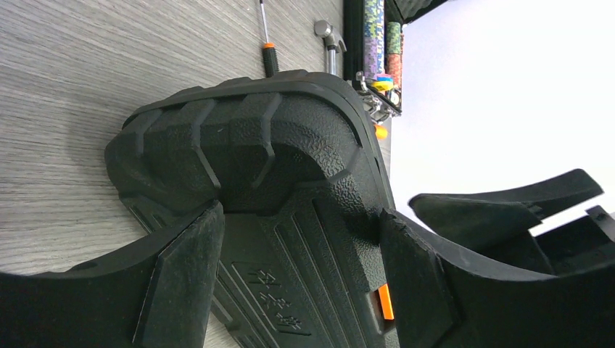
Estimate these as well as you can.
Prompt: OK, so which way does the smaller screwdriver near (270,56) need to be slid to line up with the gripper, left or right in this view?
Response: right

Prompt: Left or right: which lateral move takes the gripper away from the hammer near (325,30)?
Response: left

